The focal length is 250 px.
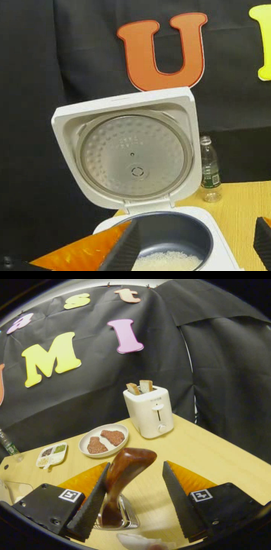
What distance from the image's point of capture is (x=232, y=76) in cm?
71.7

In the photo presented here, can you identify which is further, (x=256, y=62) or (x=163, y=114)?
(x=256, y=62)

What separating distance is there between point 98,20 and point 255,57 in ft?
1.929

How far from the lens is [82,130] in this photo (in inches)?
14.97

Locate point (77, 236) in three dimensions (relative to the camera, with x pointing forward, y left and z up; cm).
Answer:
(90.5, 26.1, -45.9)

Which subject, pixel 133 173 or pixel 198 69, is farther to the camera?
pixel 198 69

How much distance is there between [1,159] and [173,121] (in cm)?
63.8

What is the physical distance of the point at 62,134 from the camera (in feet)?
1.229

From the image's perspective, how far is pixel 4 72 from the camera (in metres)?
0.721

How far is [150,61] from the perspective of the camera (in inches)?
31.59

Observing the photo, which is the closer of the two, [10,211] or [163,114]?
[163,114]

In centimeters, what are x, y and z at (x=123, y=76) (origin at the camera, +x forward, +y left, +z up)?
(85.1, 5.0, 23.5)

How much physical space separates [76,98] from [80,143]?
577mm

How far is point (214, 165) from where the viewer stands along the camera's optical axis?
63.8 cm

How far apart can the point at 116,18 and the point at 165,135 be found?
648 millimetres

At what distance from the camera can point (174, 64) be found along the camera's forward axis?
2.557 ft

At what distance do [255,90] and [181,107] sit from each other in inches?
18.78

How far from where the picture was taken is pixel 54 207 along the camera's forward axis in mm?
853

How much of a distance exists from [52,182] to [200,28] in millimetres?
802

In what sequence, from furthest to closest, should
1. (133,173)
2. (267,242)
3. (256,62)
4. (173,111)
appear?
(256,62)
(133,173)
(173,111)
(267,242)

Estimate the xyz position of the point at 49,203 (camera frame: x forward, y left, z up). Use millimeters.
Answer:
(842, 334, -283)

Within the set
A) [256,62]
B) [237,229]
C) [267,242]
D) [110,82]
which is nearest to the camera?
[267,242]

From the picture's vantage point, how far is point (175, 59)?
0.773 meters
